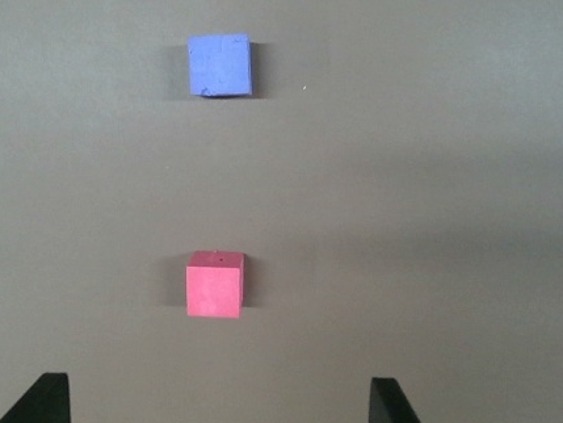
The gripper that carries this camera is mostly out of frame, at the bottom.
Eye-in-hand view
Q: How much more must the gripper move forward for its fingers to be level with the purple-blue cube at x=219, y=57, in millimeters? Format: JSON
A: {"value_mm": 368}
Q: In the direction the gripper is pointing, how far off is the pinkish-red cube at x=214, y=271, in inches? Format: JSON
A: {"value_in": 15.7}
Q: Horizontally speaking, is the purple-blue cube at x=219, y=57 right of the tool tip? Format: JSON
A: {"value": false}
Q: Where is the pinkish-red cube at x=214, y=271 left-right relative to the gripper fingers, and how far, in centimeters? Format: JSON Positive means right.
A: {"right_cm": -3.2}
